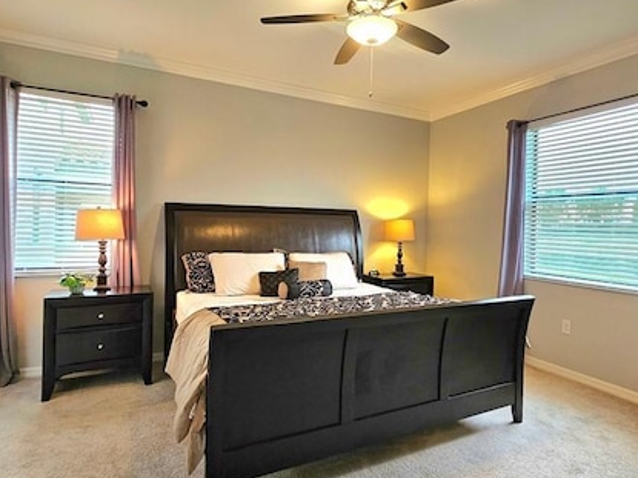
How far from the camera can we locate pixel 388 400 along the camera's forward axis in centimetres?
240

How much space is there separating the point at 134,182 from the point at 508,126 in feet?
11.9

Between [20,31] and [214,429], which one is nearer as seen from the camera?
[214,429]

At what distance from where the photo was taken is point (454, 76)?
4094 millimetres

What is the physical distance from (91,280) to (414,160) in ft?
12.5

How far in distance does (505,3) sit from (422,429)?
278 centimetres

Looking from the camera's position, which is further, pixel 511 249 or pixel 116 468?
pixel 511 249

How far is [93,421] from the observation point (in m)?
2.94

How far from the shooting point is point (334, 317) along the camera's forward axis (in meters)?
2.13

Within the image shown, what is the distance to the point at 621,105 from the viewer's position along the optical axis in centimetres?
327

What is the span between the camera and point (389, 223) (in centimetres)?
495

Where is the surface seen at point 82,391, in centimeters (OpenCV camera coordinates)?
(-183, 118, 345)

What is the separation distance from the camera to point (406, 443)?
2642 millimetres

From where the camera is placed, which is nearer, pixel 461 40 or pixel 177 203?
pixel 461 40

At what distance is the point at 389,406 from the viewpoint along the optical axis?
95.0 inches

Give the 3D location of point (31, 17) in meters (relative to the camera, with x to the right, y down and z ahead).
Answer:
(-2.15, -1.67, 3.25)

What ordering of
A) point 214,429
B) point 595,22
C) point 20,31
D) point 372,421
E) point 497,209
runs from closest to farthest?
1. point 214,429
2. point 372,421
3. point 595,22
4. point 20,31
5. point 497,209

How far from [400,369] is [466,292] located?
9.02 ft

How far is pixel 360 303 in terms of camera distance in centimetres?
297

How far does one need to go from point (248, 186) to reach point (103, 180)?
1.32 metres

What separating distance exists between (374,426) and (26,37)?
3987 mm

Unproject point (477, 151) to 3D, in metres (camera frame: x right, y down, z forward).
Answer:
(1.81, -1.00, 4.68)

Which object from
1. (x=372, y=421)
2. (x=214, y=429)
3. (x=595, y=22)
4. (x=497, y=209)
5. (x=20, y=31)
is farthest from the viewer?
(x=497, y=209)
